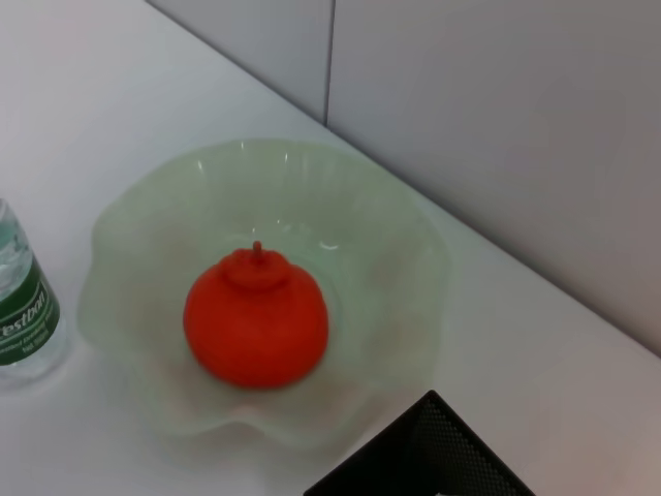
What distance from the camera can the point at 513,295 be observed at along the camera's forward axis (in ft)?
1.408

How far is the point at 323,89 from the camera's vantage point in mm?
504

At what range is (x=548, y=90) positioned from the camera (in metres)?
0.364

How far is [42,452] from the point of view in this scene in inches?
13.49

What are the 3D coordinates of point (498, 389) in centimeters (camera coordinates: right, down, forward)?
(9.8, 8.5, 38.4)

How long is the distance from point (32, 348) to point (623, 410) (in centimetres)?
34.4

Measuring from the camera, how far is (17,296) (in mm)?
314

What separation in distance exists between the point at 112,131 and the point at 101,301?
0.201m

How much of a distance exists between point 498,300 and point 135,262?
23.7 centimetres

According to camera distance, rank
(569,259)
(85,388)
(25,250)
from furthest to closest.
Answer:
1. (569,259)
2. (85,388)
3. (25,250)

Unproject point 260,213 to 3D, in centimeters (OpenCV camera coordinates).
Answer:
(-5.3, -2.5, 43.5)

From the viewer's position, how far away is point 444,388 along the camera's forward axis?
382 millimetres

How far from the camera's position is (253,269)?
0.342 metres

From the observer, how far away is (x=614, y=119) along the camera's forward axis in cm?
34.7

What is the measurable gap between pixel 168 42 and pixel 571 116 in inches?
14.77

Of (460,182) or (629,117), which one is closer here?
(629,117)

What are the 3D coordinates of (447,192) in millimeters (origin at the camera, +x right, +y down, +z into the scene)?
(83, -43, 471)

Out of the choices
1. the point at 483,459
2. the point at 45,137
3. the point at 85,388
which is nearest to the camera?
the point at 483,459

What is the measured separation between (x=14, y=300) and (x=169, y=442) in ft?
0.369

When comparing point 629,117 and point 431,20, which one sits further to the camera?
point 431,20

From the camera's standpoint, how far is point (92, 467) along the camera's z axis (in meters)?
0.339

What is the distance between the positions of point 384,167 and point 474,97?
117mm

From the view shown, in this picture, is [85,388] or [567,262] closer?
[85,388]
